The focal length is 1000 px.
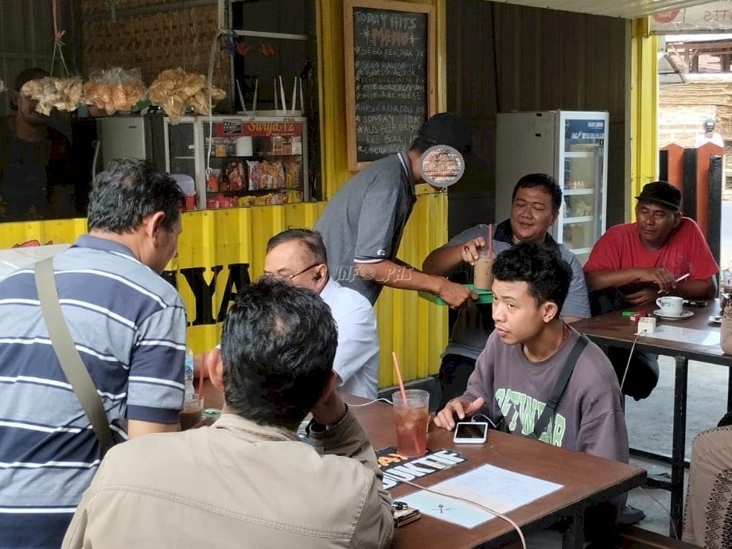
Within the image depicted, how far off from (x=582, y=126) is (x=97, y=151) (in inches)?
165

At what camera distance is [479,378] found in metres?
3.70

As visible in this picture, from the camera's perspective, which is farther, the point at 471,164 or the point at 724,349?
the point at 471,164

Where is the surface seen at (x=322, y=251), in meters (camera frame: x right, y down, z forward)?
(-0.15, -0.08, 3.48)

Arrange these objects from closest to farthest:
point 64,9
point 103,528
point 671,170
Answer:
point 103,528, point 64,9, point 671,170

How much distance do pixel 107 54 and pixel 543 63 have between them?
413 centimetres

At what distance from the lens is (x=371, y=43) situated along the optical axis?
6.44m

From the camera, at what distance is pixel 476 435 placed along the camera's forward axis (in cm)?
299

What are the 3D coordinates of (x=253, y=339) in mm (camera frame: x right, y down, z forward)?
(-213, 123, 1900)

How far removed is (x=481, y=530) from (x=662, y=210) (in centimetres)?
366

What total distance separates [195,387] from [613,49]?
6890mm

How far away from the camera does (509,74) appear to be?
9.36 m

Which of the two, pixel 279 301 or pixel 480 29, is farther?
pixel 480 29

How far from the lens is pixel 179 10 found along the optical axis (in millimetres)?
6709

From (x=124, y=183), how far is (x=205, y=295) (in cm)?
340

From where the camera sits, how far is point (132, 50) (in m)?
7.29

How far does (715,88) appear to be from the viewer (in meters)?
14.1

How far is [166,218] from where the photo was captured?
8.38 ft

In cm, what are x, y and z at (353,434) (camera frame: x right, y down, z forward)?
(-3, 37, 235)

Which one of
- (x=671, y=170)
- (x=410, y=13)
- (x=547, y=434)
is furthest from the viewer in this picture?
(x=671, y=170)

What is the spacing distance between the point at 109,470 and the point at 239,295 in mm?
460

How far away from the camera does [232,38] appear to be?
19.6 ft
